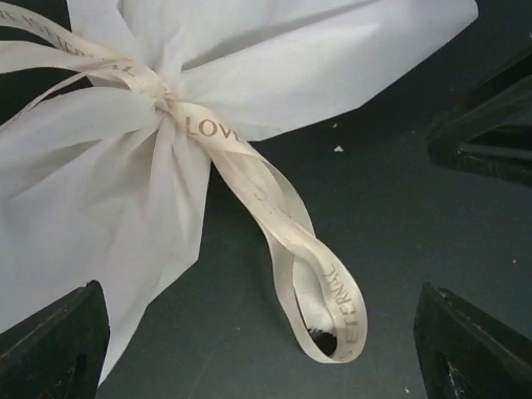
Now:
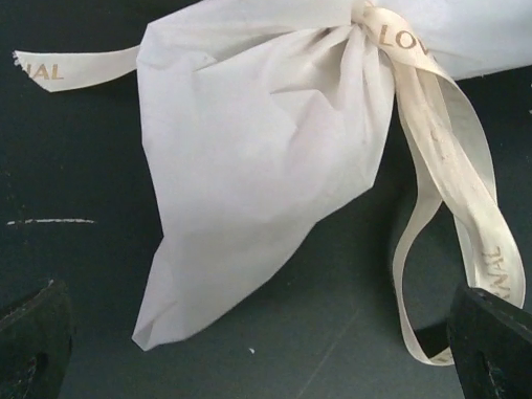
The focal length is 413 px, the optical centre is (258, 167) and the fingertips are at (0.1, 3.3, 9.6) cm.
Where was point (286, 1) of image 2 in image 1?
[85, 121]
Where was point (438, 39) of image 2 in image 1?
[241, 112]
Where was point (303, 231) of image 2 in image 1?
[135, 321]
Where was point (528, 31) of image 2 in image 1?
[315, 96]
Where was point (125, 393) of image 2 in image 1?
out of view
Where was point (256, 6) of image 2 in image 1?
[55, 132]
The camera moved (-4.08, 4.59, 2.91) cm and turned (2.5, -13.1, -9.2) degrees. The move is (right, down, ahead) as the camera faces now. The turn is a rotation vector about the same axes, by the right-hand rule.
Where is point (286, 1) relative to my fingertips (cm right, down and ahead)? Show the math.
Match in image 1: (85, 121)
Lens distortion: small
With the camera's turn undone = (85, 121) rotated by (-2.5, 13.1, 9.2) degrees = (195, 124)
Parallax in y = 124 − 1 = 123 px
Pixels from centre = 124 − 167 = -43 px
Depth = (focal length × move down − pixels from centre × move ahead) ÷ parallax = (413 × 4.59 − (-43) × 2.91) ÷ 123 = (1895.67 − (-125.13)) ÷ 123 = 2020.8 ÷ 123 = 16.4 cm
Right of the camera = (x − centre x) × depth ÷ focal length = (286 − 258) × 16.4 ÷ 413 = 1.1 cm
Down from the camera = (y − centre y) × depth ÷ focal length = (1 − 167) × 16.4 ÷ 413 = -6.6 cm
From the fingertips = (right, down, depth) − fingertips = (1.1, -6.6, 16.4) − (0.1, 3.3, 9.6) = (1.0, -9.9, 6.8) cm
Between the fingers? no
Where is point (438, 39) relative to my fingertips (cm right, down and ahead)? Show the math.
Match in image 1: (241, 112)
Lens distortion: small
With the camera's turn undone = (241, 112) rotated by (-2.5, 13.1, 9.2) degrees = (344, 135)
Parallax in y = 135 − 39 = 96 px
Pixels from centre = 135 − 167 = -32 px
Depth = (focal length × move down − pixels from centre × move ahead) ÷ parallax = (413 × 4.59 − (-32) × 2.91) ÷ 96 = (1895.67 − (-93.12)) ÷ 96 = 1988.79 ÷ 96 = 20.7 cm
Right of the camera = (x − centre x) × depth ÷ focal length = (438 − 258) × 20.7 ÷ 413 = 9.0 cm
Down from the camera = (y − centre y) × depth ÷ focal length = (39 − 167) × 20.7 ÷ 413 = -6.4 cm
From the fingertips = (right, down, depth) − fingertips = (9.0, -6.4, 20.7) − (0.1, 3.3, 9.6) = (8.9, -9.7, 11.1) cm
Between the fingers? no
